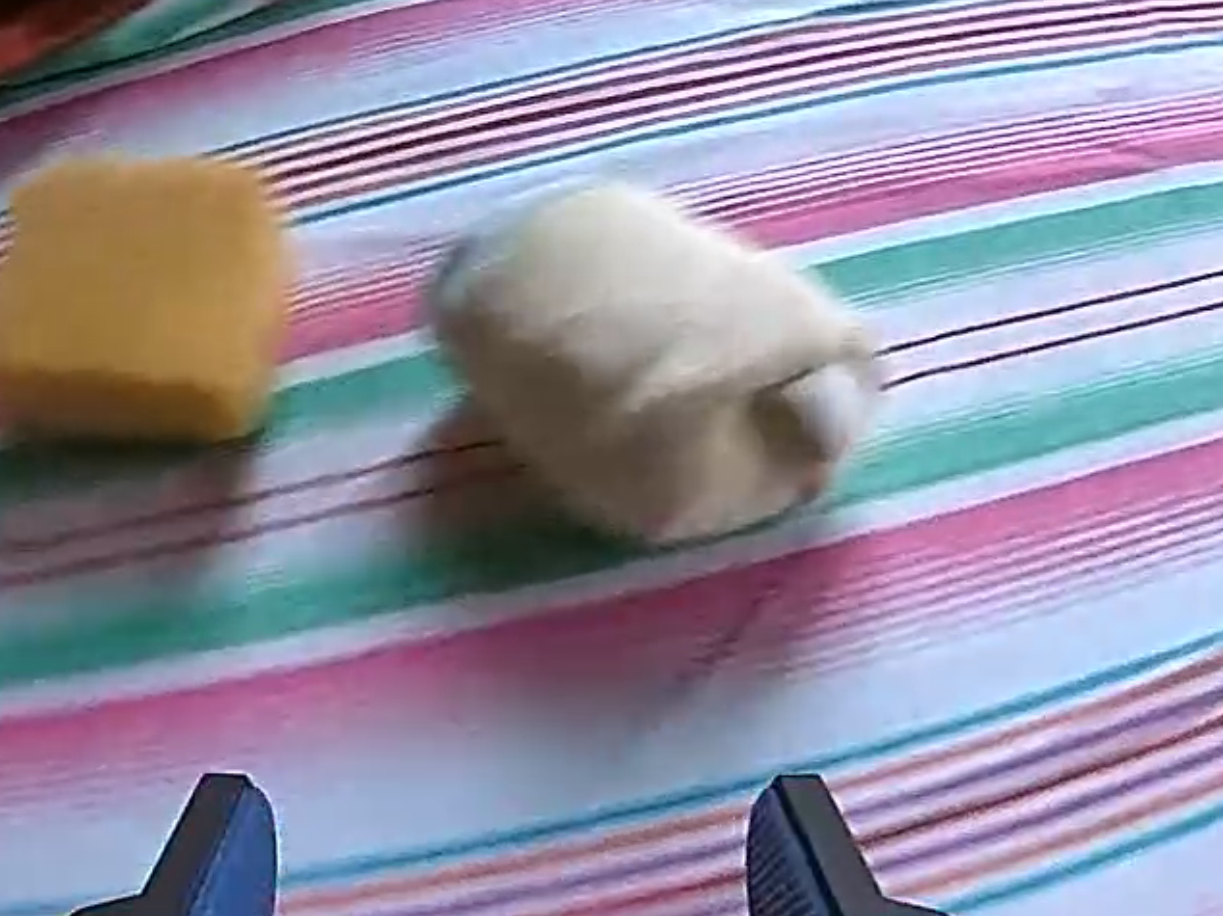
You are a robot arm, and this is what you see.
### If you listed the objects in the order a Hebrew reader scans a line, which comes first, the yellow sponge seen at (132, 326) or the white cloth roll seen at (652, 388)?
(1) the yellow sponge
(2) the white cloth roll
(2) the white cloth roll

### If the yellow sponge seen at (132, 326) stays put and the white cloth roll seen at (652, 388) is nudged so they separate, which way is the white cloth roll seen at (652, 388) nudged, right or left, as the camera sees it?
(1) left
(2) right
(2) right

